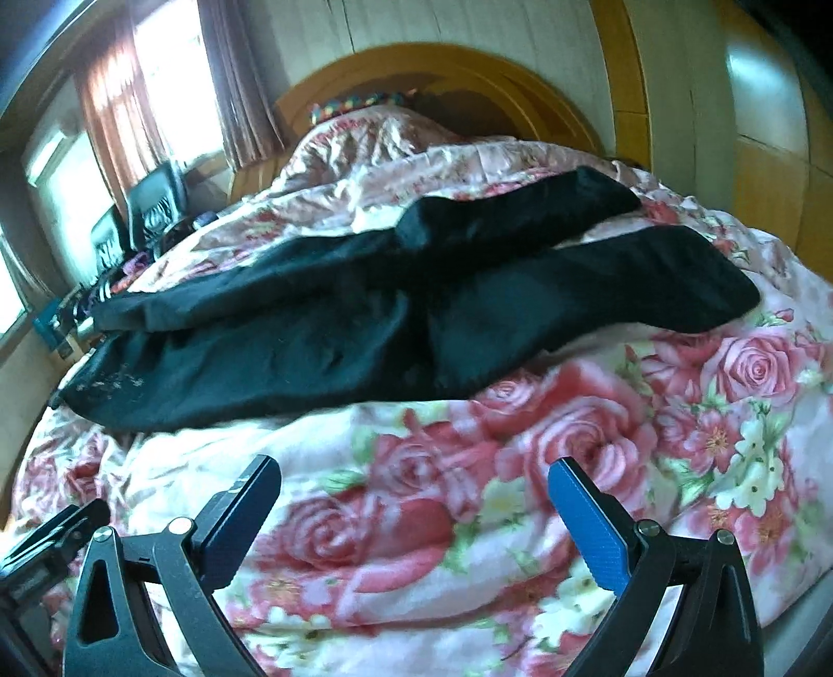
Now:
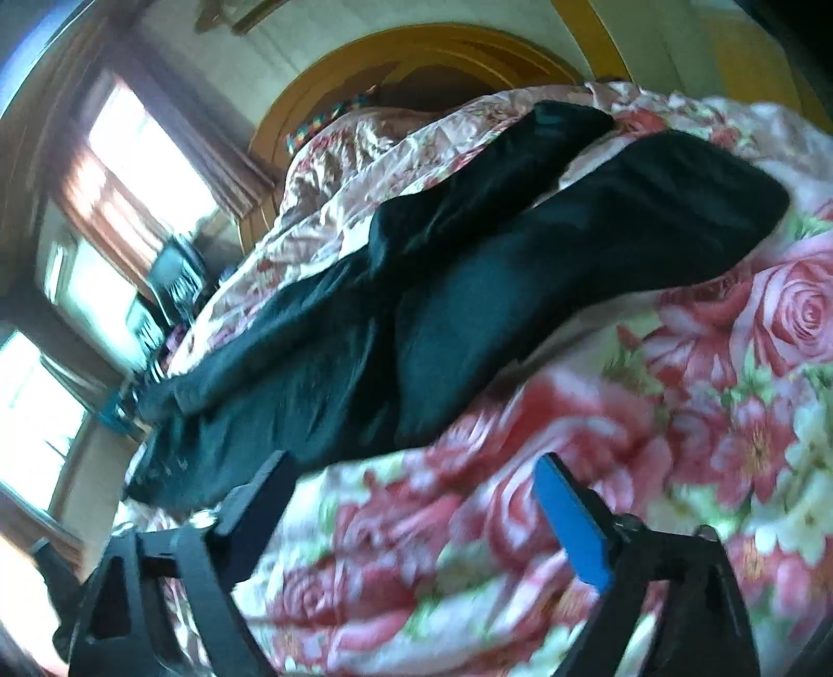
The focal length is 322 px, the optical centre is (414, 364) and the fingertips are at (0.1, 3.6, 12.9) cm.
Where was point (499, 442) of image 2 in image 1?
[534, 404]
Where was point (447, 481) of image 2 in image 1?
[490, 428]
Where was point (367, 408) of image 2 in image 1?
[402, 359]
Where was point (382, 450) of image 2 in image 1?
[416, 397]
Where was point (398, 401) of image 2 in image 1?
[433, 361]
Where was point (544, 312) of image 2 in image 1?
[571, 325]
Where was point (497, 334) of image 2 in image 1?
[532, 331]
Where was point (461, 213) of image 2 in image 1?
[500, 231]
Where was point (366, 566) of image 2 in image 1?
[406, 497]
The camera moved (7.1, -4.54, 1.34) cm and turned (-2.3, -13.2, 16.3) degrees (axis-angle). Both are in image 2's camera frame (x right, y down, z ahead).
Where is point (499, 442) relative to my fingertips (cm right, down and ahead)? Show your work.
Same point in image 1: (534, 404)
Lens distortion: small
Without the rotation = (534, 404) rotated by (2.3, 13.2, -16.3) degrees = (633, 344)
Parallax in x = 633 - 499 = 134 px
Pixels from centre = 633 - 414 = 219 px
Depth = (focal length * move right - pixels from centre * move ahead) / parallax = (322 * 7.1 - 219 * 1.34) / 134 = (2286.2 - 293.46) / 134 = 1992.74 / 134 = 14.9 cm
Right of the camera ~ 4.1 cm
Down from the camera ~ 3.8 cm
Offset = (right, down, depth) - fingertips = (4.1, 3.8, 14.9) - (0.1, 3.6, 12.9) = (4.0, 0.2, 2.0) cm
Would closing now pinch that exact spot? no
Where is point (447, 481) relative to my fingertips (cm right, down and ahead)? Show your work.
Same point in image 1: (490, 428)
Lens distortion: small
Without the rotation = (490, 428) rotated by (2.3, 13.2, -16.3) degrees = (588, 383)
Parallax in x = 588 - 447 = 141 px
Pixels from centre = 588 - 414 = 174 px
Depth = (focal length * move right - pixels from centre * move ahead) / parallax = (322 * 7.1 - 174 * 1.34) / 141 = (2286.2 - 233.16) / 141 = 2053.04 / 141 = 14.6 cm
Right of the camera ~ 1.6 cm
Down from the camera ~ 5.6 cm
Offset = (right, down, depth) - fingertips = (1.6, 5.6, 14.6) - (0.1, 3.6, 12.9) = (1.5, 2.0, 1.7) cm
Would closing now pinch that exact spot? no
